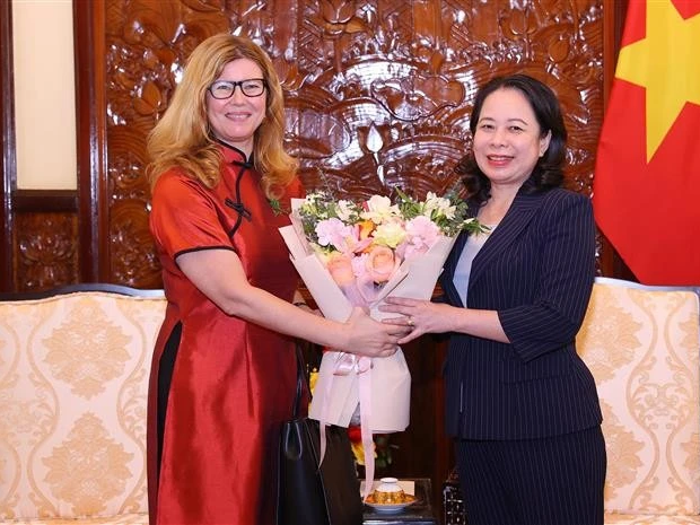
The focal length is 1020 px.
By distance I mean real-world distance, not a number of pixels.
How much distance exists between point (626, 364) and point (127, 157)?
187cm

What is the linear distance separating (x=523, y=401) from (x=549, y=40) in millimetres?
1799

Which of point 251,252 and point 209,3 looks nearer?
point 251,252

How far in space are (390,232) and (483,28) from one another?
68.1 inches

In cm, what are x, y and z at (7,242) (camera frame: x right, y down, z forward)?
(-122, -7, 363)

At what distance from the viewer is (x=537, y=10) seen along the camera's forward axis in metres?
3.53

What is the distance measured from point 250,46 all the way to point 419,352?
1606mm

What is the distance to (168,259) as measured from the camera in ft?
7.15

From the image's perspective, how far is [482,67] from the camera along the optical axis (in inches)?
139

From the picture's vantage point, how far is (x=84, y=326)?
2.76 meters

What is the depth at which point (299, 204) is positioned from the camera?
2.16 metres

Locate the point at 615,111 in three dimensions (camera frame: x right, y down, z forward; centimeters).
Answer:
(87, -50, 333)

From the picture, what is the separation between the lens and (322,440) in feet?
7.00

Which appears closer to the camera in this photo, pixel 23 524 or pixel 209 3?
pixel 23 524

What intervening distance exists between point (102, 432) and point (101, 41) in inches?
59.1

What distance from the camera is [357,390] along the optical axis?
2.18 m

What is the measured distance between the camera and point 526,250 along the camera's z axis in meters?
2.12

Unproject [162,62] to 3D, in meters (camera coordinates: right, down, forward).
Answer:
(-0.66, -0.70, 3.58)

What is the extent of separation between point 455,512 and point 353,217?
955mm

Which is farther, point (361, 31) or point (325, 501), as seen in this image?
point (361, 31)

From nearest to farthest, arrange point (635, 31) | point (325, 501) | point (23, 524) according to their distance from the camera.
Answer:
point (325, 501), point (23, 524), point (635, 31)

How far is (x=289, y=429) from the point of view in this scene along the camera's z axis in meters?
2.10

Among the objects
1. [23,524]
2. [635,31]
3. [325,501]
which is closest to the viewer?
[325,501]
